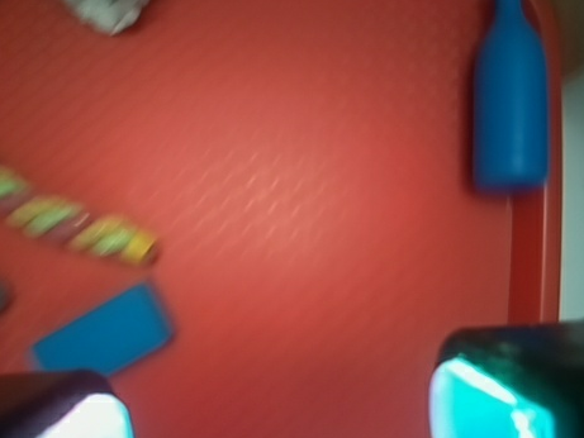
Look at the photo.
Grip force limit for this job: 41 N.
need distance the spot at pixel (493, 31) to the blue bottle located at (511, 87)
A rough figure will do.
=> Roughly 0.04 meters.
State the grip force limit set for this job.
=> 41 N
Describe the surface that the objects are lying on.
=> A red, textured tray
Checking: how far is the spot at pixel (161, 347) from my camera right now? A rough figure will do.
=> Roughly 0.21 meters.
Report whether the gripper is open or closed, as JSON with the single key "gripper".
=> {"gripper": "open"}
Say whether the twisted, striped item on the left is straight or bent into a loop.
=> The twisted, striped item is straight.
